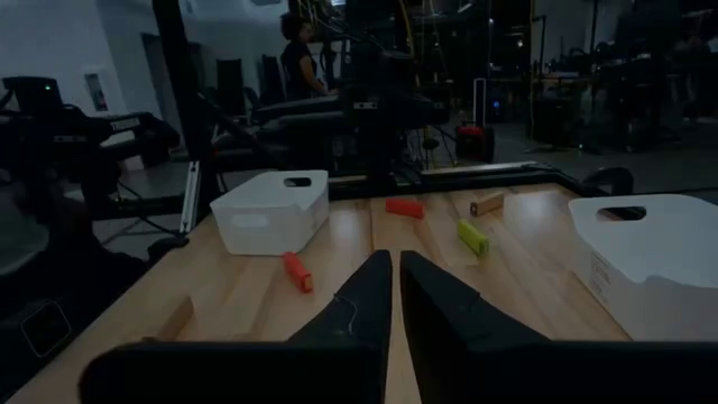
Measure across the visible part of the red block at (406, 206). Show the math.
Real span ≈ 7.0 cm
Opposite edges: (386, 203), (423, 210)
Apparent span = √((423 − 386)² + (210 − 203)²) = 38 px
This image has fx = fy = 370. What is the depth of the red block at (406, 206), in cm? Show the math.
Distance = focal length × real span ÷ apparent span = 370 × 7.0 ÷ 38 = 68.2 cm
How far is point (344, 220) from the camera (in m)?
0.644
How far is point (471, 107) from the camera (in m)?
4.716
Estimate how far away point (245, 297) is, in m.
0.438
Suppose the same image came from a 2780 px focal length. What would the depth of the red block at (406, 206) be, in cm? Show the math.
Distance = focal length × real span ÷ apparent span = 2780 × 7.0 ÷ 38 = 512.1 cm
